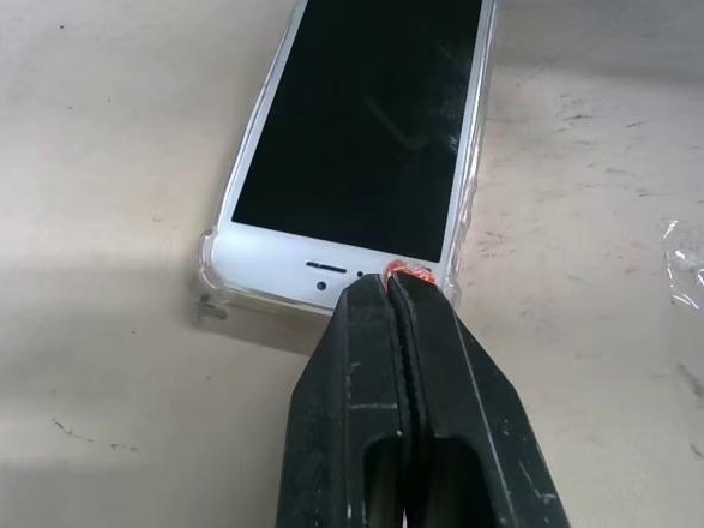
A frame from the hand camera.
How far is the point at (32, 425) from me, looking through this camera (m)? About 0.096 m.
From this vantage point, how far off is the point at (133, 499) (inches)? About 3.5 in.
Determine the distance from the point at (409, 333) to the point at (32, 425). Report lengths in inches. About 3.3 in.
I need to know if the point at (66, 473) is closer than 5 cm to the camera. No.
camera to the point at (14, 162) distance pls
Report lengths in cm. About 12.6 cm.
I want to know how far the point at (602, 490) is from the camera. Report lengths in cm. About 9.0 cm.
